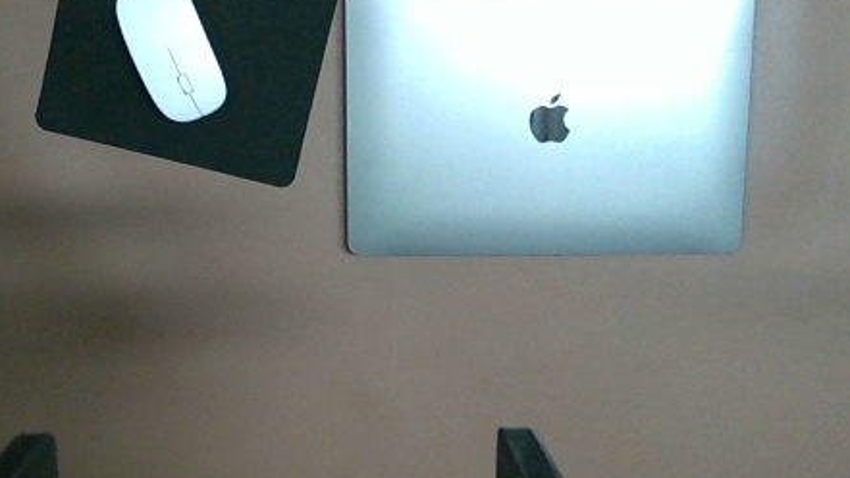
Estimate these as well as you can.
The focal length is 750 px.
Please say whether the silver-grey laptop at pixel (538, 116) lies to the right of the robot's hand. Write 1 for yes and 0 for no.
1
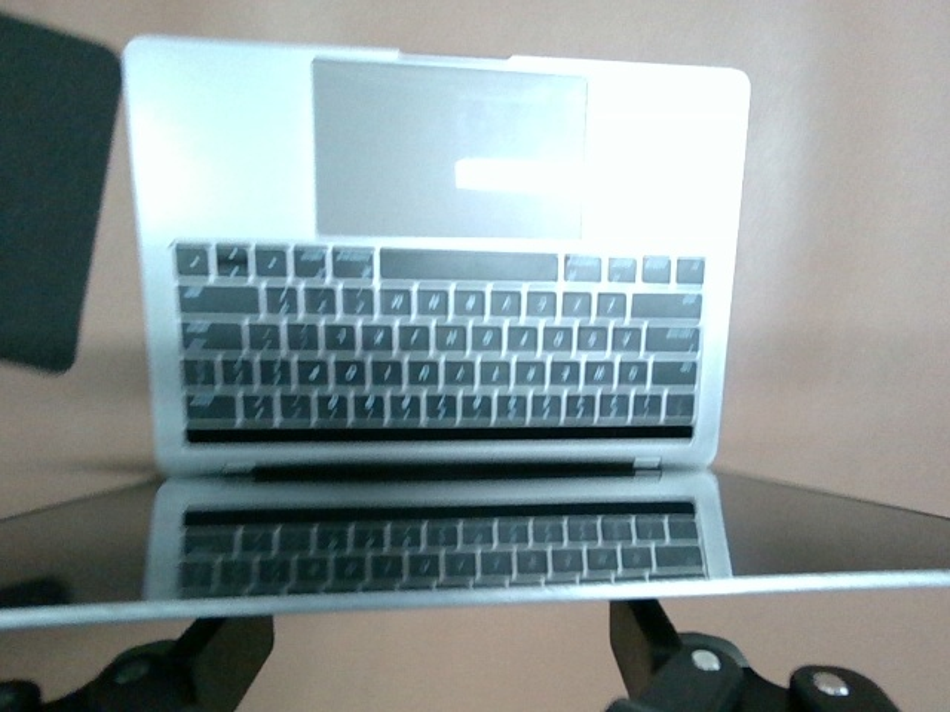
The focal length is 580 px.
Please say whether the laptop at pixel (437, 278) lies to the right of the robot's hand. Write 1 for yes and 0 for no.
0
